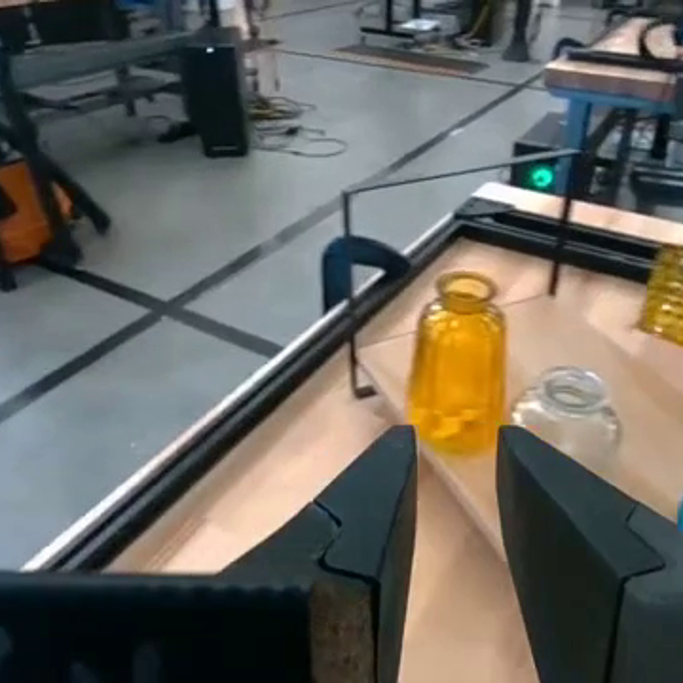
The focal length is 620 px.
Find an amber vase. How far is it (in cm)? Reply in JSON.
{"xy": [456, 382], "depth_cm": 38.1}
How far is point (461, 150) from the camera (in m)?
3.573
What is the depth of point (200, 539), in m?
0.399
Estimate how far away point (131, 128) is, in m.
3.728
